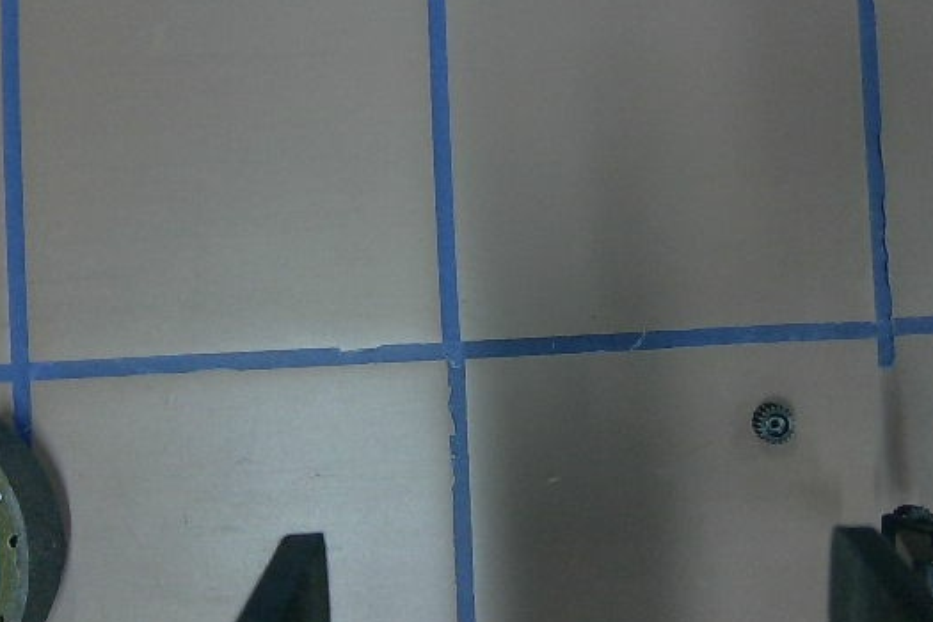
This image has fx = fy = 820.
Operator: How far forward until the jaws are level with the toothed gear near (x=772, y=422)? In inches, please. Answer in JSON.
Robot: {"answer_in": 12}
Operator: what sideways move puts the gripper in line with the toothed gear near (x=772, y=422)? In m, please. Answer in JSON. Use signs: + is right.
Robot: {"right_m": 0.13}
